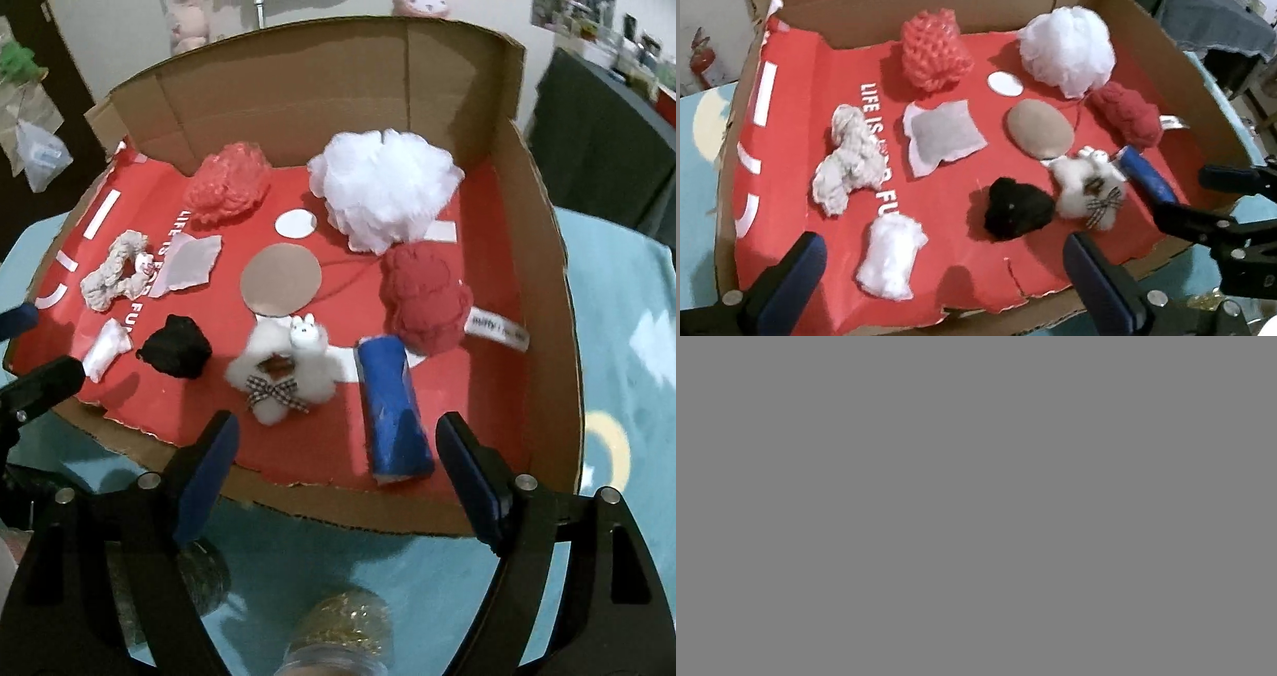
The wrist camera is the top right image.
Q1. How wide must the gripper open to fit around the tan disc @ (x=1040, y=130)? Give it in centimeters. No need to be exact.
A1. 5

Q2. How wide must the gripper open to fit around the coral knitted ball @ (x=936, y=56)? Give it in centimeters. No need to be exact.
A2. 5

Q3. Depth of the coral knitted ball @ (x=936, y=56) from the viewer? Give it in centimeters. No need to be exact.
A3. 21

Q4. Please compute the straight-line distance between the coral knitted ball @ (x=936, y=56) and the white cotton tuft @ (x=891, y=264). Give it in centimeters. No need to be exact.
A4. 14

